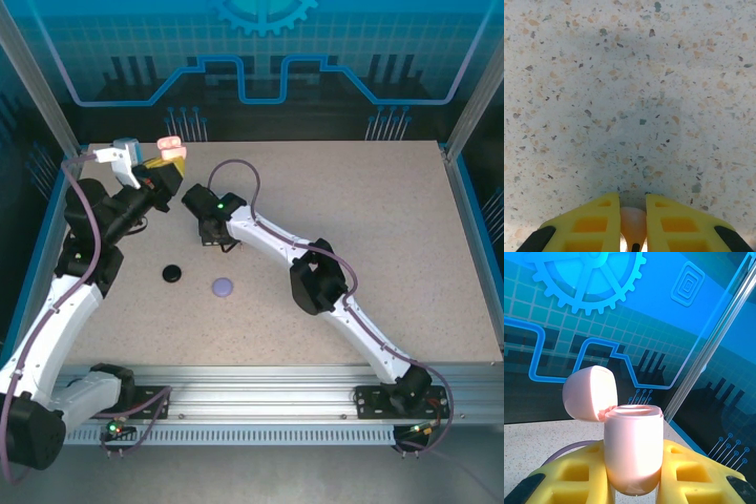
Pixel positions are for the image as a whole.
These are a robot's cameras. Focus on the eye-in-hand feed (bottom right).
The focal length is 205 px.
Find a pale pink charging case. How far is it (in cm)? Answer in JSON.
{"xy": [633, 446], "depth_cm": 6.2}
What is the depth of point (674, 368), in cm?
85.8
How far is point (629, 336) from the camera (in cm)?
63.5
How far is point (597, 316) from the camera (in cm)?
54.0
